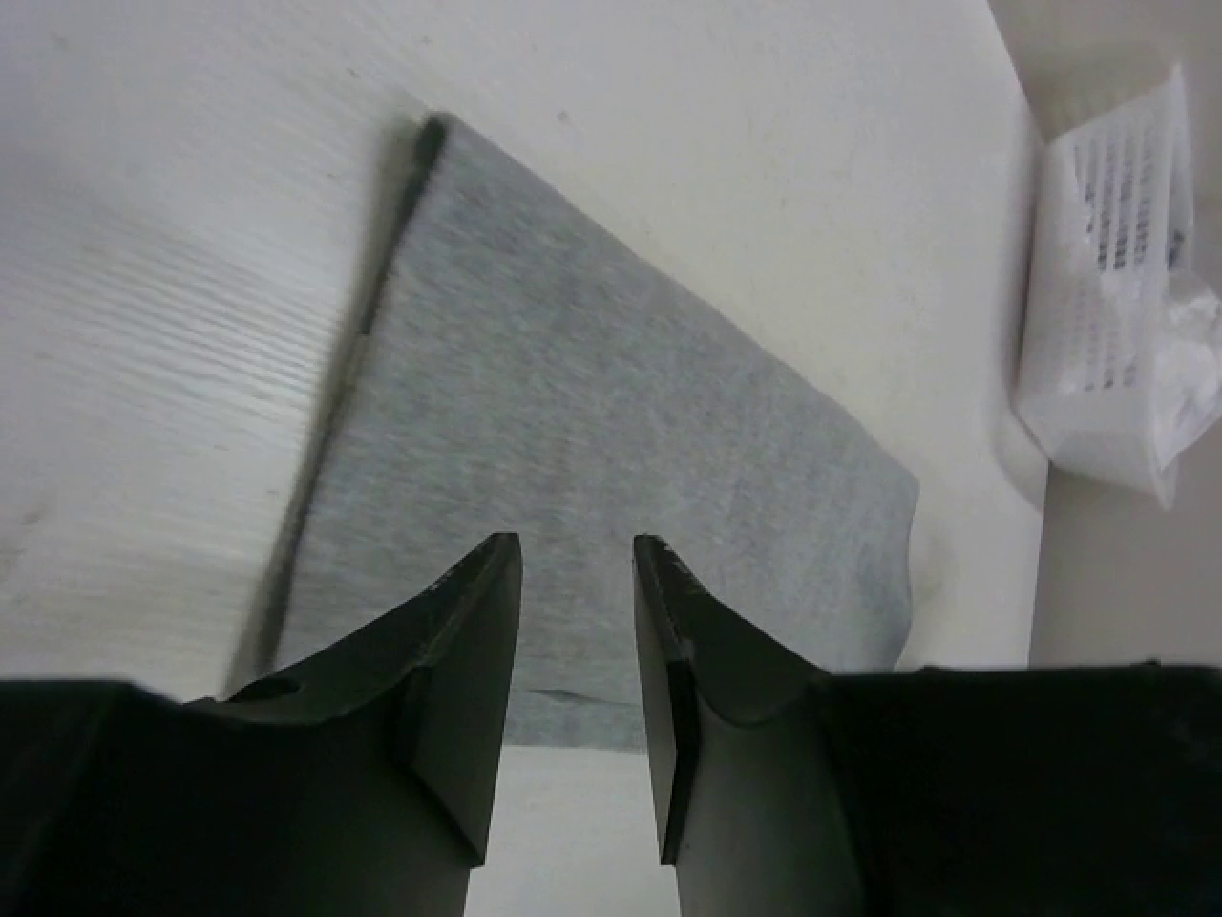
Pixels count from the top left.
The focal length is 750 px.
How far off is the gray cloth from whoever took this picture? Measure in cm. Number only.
24.3
